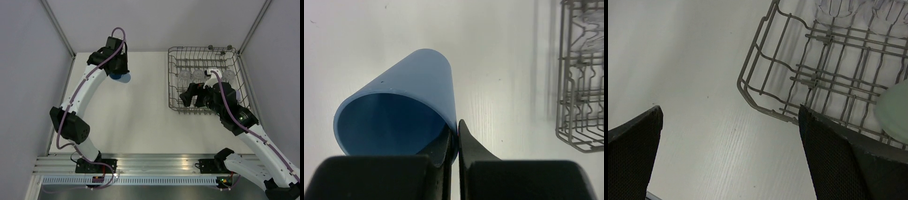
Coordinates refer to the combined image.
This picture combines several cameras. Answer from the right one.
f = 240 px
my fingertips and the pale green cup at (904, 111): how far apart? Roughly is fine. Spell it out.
twenty-two centimetres

